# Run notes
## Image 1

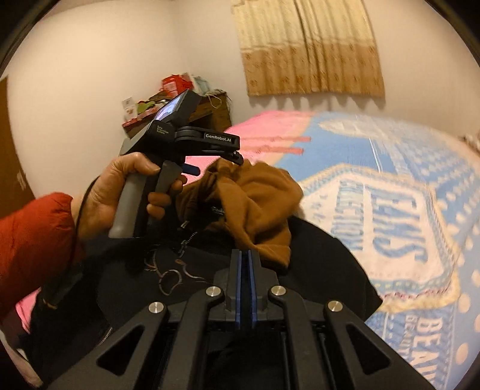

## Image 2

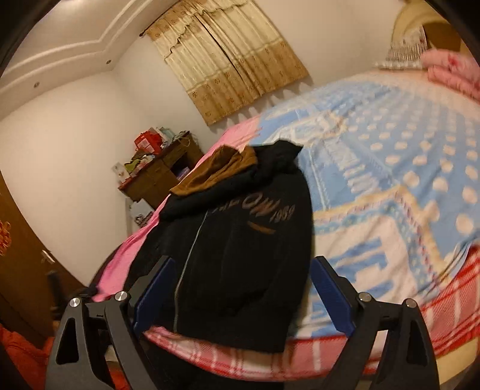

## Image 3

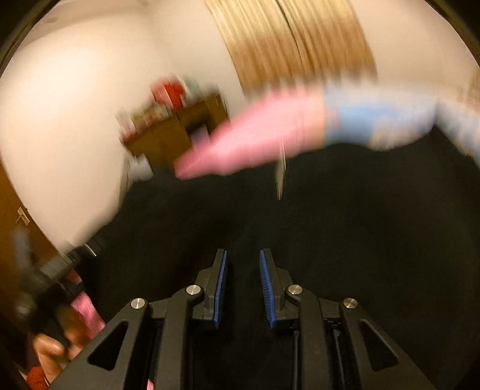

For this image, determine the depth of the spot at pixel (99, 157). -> 1.294 m
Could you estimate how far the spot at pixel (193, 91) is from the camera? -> 1.896 m
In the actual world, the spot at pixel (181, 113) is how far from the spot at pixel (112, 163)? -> 0.834 m
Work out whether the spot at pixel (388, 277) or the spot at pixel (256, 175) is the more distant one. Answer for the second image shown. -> the spot at pixel (256, 175)
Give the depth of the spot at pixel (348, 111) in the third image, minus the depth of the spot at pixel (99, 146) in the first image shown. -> -0.860 m
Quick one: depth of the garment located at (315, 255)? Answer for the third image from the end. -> 0.185 m
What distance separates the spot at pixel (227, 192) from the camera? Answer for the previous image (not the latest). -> 0.422 m
